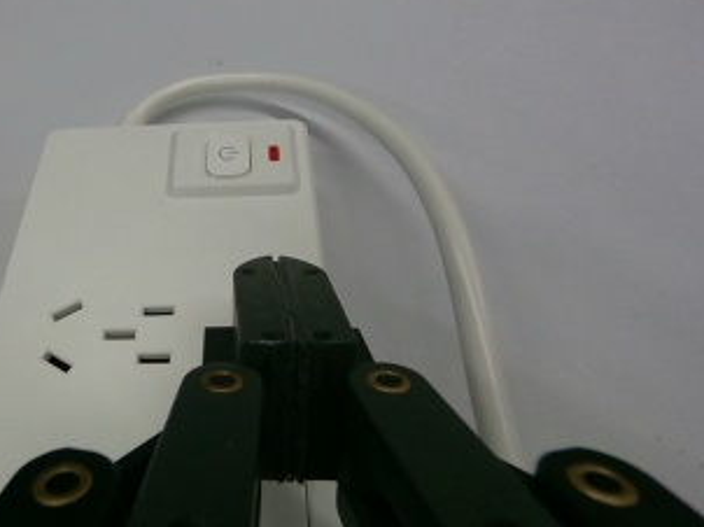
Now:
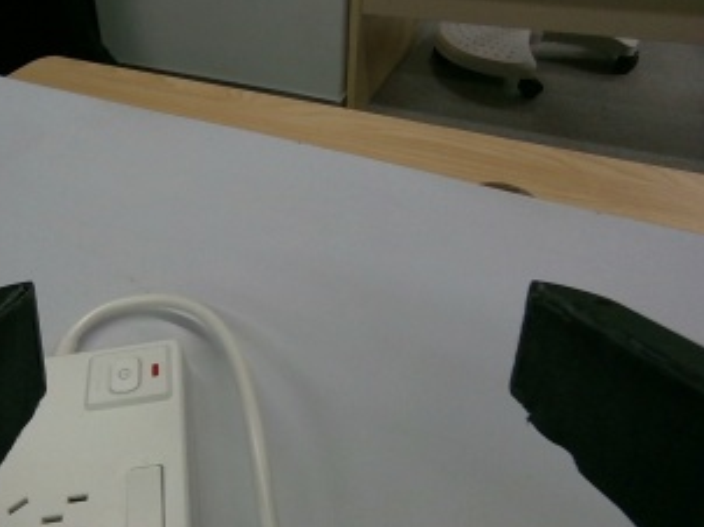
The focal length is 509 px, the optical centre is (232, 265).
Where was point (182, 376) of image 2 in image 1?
[312, 167]
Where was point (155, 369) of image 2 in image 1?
[273, 153]
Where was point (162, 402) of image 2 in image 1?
[285, 196]
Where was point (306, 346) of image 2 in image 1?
[473, 165]
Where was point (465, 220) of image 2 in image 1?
[702, 31]
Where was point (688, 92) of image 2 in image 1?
out of view
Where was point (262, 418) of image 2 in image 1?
[413, 248]
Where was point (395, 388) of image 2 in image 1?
[610, 231]
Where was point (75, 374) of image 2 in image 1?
[152, 148]
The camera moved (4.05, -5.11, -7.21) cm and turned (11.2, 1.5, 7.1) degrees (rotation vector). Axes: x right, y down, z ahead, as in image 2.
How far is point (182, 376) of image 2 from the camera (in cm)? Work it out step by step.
Match in image 1: (312, 167)
Lens distortion: small
With the camera's turn undone = (312, 167) rotated by (-11.2, -1.5, -7.1) degrees = (291, 260)
Parallax in y = 260 − 376 = -116 px
Pixels from centre = 260 − 265 = -5 px
Depth = (focal length × move down − pixels from centre × move ahead) ÷ parallax = (509 × (-5.11) − (-5) × (-7.21)) ÷ (-116) = (-2600.99 − 36.05) ÷ (-116) = -2637.04 ÷ (-116) = 22.7 cm
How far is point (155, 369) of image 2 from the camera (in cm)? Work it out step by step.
Match in image 1: (273, 153)
Lens distortion: small
With the camera's turn undone = (273, 153) rotated by (-11.2, -1.5, -7.1) degrees = (251, 251)
Parallax in y = 251 − 369 = -118 px
Pixels from centre = 251 − 265 = -14 px
Depth = (focal length × move down − pixels from centre × move ahead) ÷ parallax = (509 × (-5.11) − (-14) × (-7.21)) ÷ (-118) = (-2600.99 − 100.94) ÷ (-118) = -2701.93 ÷ (-118) = 22.9 cm
